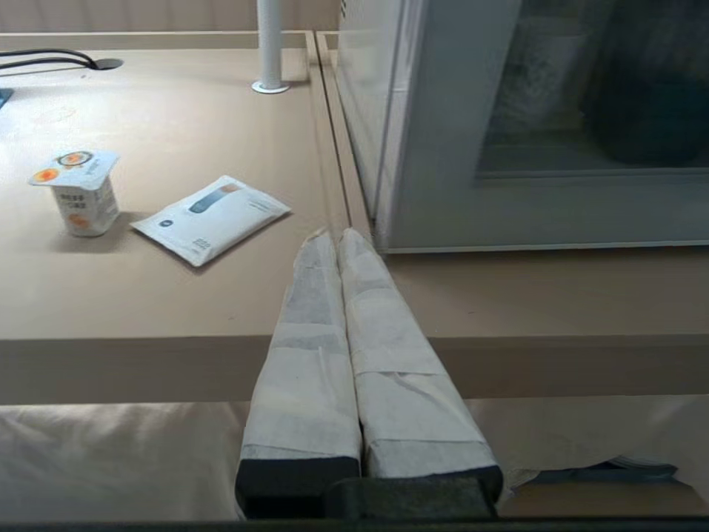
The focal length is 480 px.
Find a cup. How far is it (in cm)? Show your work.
Position in the image: (77, 191)
Edges: (73, 152), (75, 236)
Size in pixels = sqrt((75 - 73)^2 + (236 - 152)^2) = 84 px
Real size ≈ 7.7 cm
Distance from the camera = focal length * real size / size in pixels = 480 * 7.7 / 84 = 44.0 cm
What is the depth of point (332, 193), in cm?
47.7
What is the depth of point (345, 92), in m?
0.61
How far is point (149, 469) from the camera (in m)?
0.68
